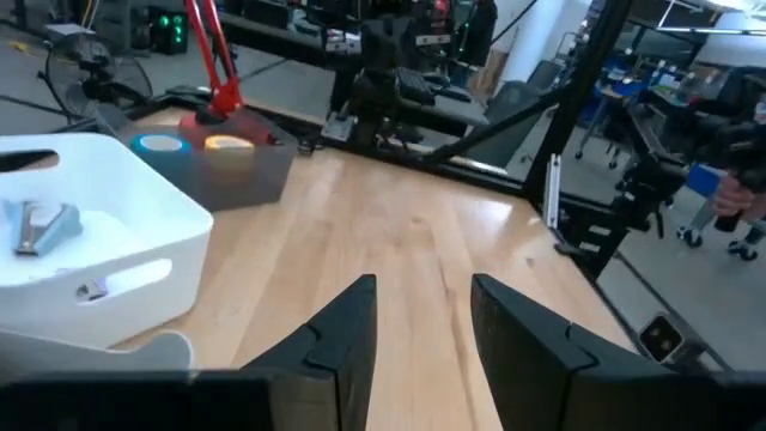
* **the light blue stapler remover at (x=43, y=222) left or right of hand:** Left.
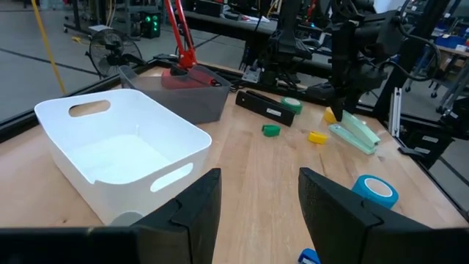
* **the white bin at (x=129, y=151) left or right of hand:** Left.
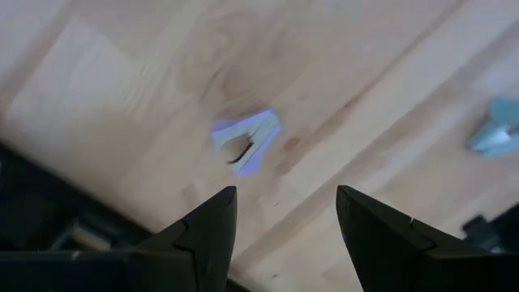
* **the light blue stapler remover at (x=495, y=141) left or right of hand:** Right.
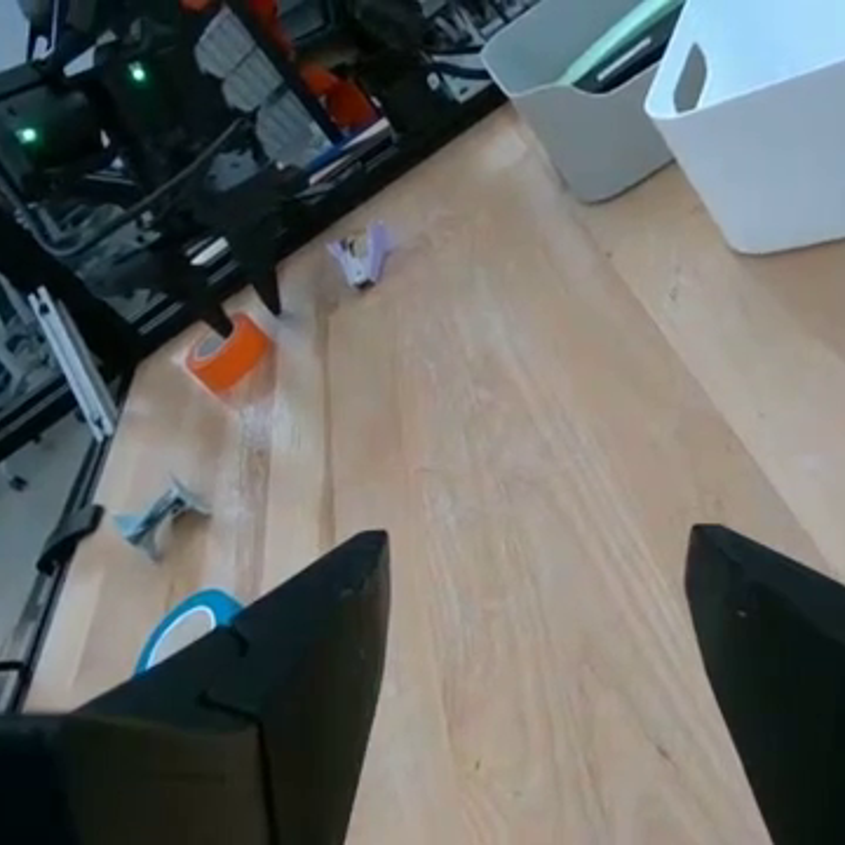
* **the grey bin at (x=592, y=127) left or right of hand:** Right.
